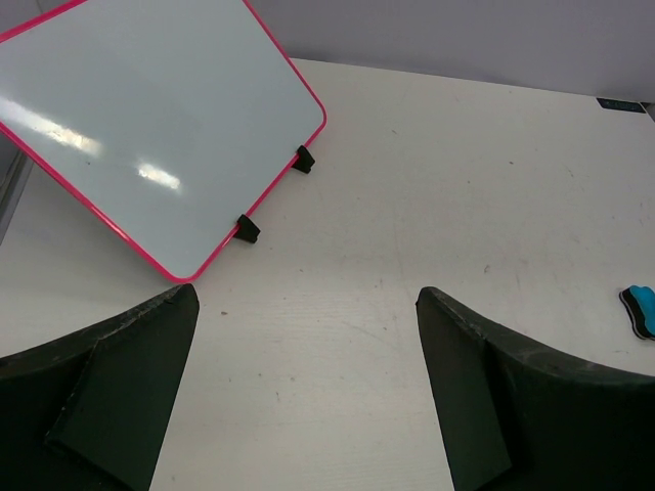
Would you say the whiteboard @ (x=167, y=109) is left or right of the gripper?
Left
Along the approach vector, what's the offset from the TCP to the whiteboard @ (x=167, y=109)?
12.7in
